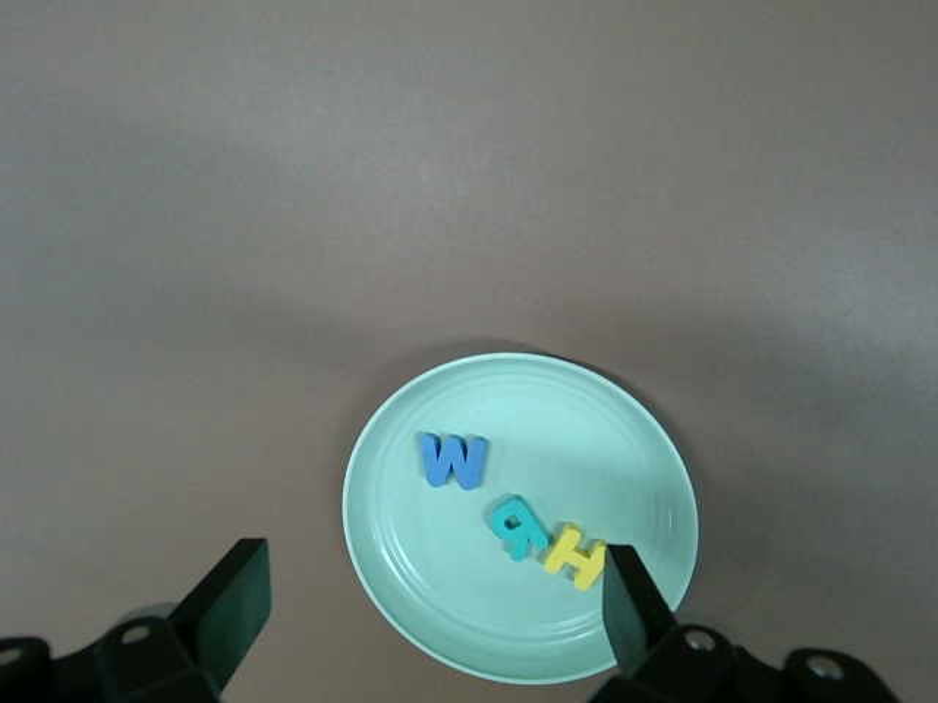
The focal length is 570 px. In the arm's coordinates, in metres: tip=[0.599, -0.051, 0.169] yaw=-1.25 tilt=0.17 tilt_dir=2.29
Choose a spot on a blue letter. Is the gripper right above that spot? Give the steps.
Blue letter: at (450, 457)
Going straight down, the gripper lands at: (502, 419)
Error right in the picture ≈ -0.031 m
Error up in the picture ≈ -0.022 m
Picture right, in the arm's axes = (cos(yaw), sin(yaw)) = (cos(-1.25), sin(-1.25)) = (0.315, -0.949)
Picture up, in the arm's axes = (-sin(yaw), cos(yaw)) = (0.949, 0.315)
Move = error right × picture right + error up × picture up = -0.031 × (0.315, -0.949) + (-0.022) × (0.949, 0.315) = (-0.031, 0.022) m
New position = tip + move = (0.599, -0.051) + (-0.031, 0.022) = (0.568, -0.029) m
Distance to move = √((-0.031)² + 0.022²) = 0.038 m
Lined up (within 0.02 m)? 0.038 ≥ 0.02, so no
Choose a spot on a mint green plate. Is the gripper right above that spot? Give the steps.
Mint green plate: at (575, 445)
Going straight down, the gripper lands at: (502, 419)
Error right in the picture ≈ 0.041 m
Error up in the picture ≈ -0.015 m
Picture right, in the arm's axes = (cos(yaw), sin(yaw)) = (cos(-1.25), sin(-1.25)) = (0.315, -0.949)
Picture up, in the arm's axes = (-sin(yaw), cos(yaw)) = (0.949, 0.315)
Move = error right × picture right + error up × picture up = 0.041 × (0.315, -0.949) + (-0.015) × (0.949, 0.315) = (-0.001, -0.044) m
New position = tip + move = (0.599, -0.051) + (-0.001, -0.044) = (0.598, -0.095) m
Distance to move = √((-0.001)² + (-0.044)²) = 0.044 m
Lined up (within 0.02 m)? 0.044 ≥ 0.02, so no
